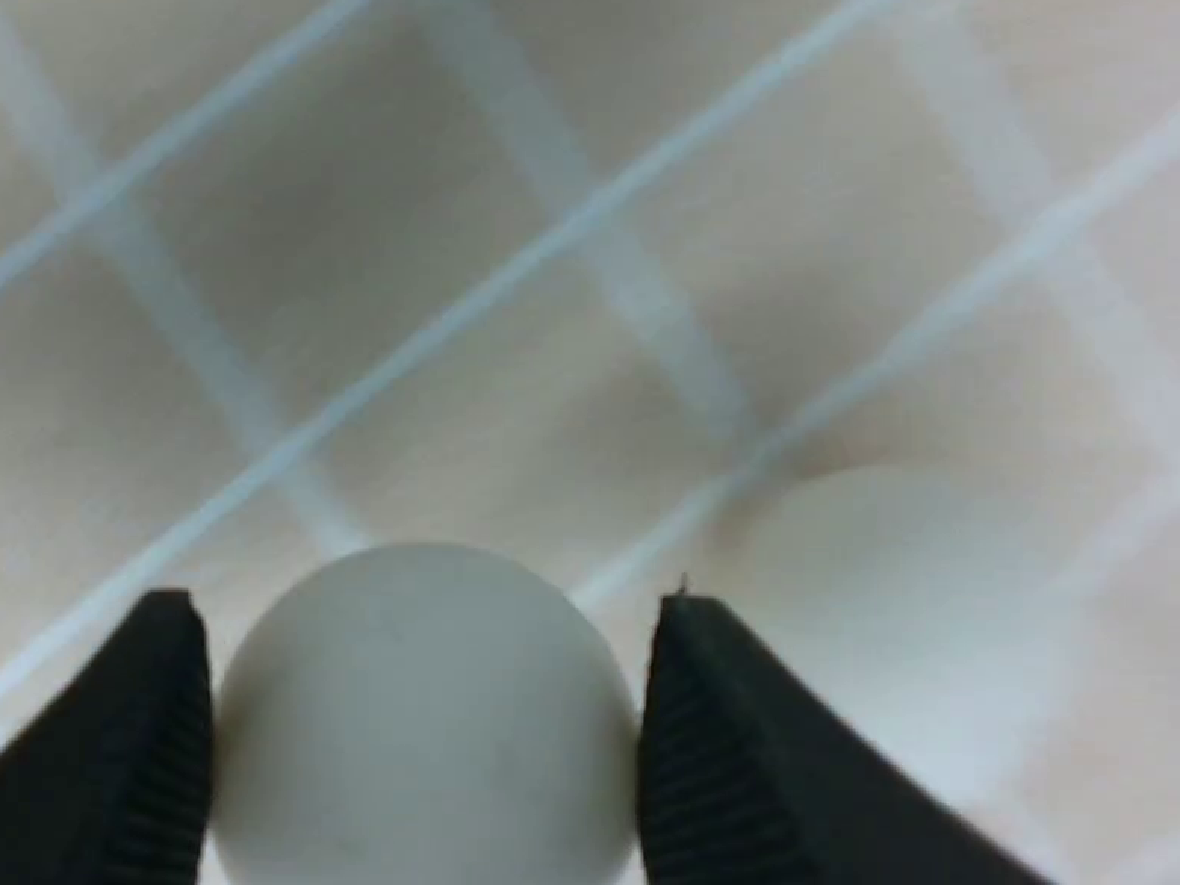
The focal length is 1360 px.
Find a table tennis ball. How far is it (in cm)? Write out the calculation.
Position in the image: (887, 578)
Endpoints: (791, 492), (1049, 721)
Span in the image = sqrt((1049 - 791)^2 + (721 - 492)^2) = 345 px
True span: about 5.1 cm
Depth = focal length * true span / span in the image = 1360 * 5.1 / 345 = 20.1 cm
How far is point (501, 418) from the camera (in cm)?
19.0
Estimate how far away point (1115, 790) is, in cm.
20.1
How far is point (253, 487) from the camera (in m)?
0.19
